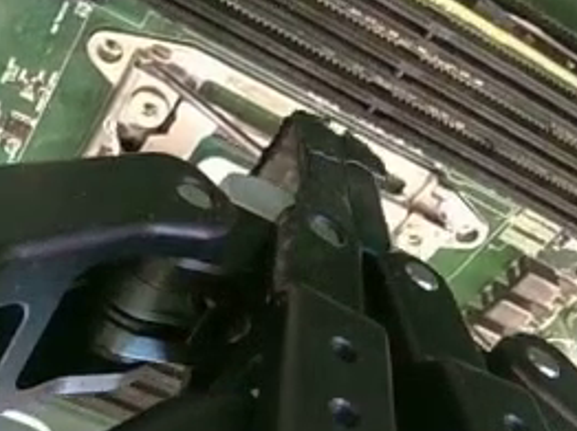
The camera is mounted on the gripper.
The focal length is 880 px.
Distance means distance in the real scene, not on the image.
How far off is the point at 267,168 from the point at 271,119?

roughly 4.1 centimeters

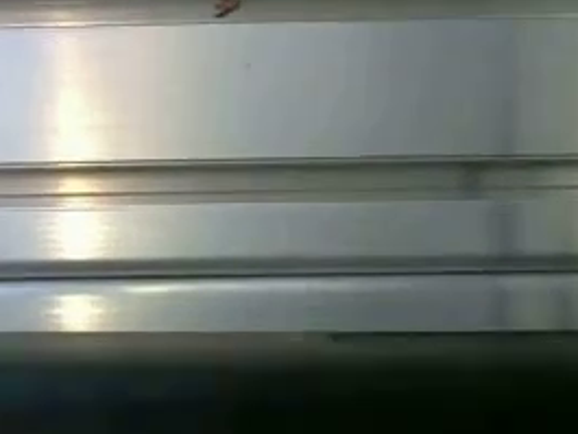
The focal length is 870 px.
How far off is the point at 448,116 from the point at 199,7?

roughly 6.1 centimeters

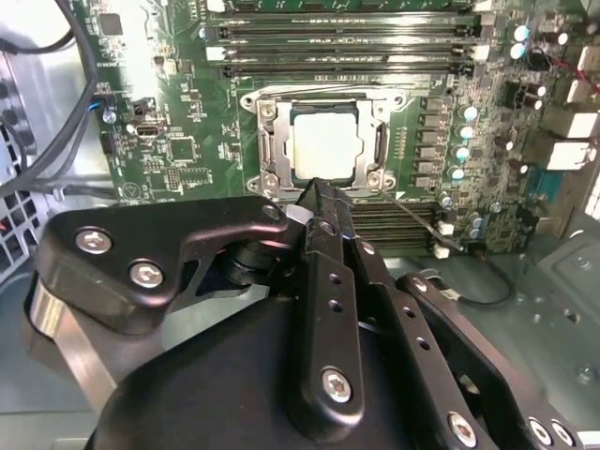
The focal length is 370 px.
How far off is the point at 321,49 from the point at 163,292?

roughly 19.1 centimeters

